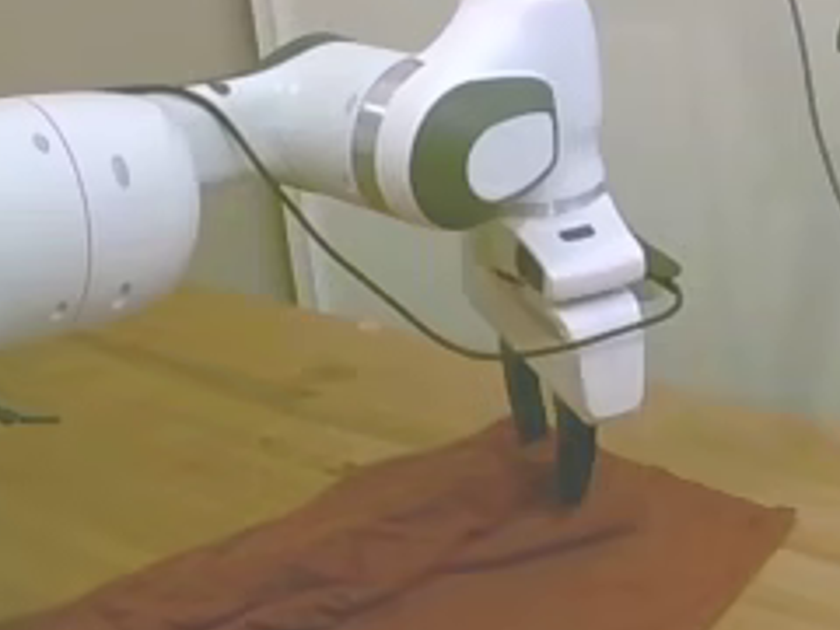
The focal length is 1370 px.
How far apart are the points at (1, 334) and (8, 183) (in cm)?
6.3
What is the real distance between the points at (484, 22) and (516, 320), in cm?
22.1
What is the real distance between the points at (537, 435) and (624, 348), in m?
0.180
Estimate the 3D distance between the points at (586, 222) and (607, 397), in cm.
10.3
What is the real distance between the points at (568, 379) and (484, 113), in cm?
19.0
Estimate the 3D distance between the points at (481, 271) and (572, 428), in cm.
13.2
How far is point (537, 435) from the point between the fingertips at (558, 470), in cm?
3.2
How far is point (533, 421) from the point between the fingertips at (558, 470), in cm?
3.7
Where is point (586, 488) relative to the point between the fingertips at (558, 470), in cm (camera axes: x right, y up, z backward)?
1.3, -0.2, 3.7
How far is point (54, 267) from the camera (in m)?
0.561
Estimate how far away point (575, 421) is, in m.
0.862
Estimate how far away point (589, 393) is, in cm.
79.7
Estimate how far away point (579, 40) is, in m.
0.800
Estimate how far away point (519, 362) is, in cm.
93.2
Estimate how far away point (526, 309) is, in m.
0.873
